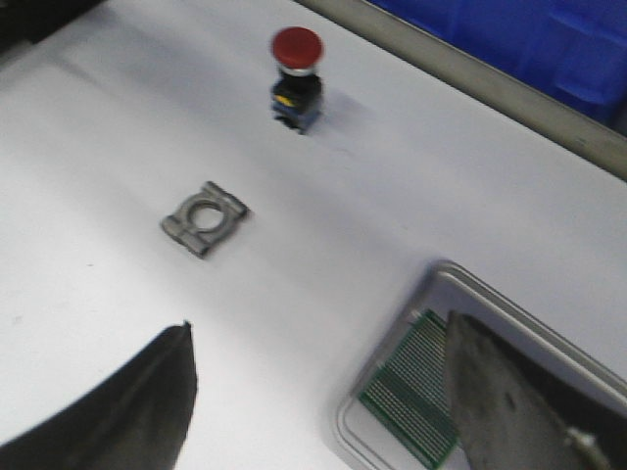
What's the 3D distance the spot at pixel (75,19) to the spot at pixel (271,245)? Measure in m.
Straight line: 0.300 m.
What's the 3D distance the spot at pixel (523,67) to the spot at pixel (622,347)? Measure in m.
Straight line: 0.223 m.
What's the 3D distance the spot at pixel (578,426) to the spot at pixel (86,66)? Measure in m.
Straight line: 0.460 m.
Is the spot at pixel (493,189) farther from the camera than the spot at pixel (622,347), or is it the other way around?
Probably the spot at pixel (493,189).
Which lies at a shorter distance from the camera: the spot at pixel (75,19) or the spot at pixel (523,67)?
The closer one is the spot at pixel (523,67).
